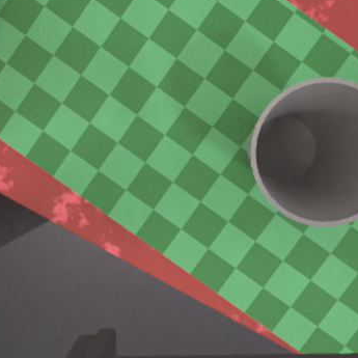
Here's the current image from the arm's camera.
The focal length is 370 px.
Estimate the left/right move needed to align the gripper with the cup.
92mm to the right to line up with the cup.
Can you tell how far the cup is from the camera?
It's roughly 304mm from the lens.
